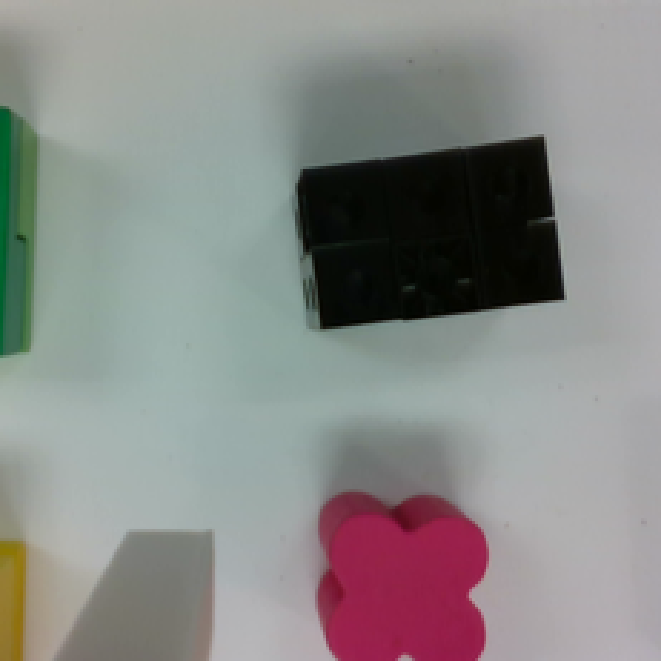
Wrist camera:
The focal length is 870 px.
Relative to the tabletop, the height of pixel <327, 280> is 4 cm.
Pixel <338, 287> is 4 cm above the tabletop.
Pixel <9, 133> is 3 cm above the tabletop.
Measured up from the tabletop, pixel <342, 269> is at 4 cm.
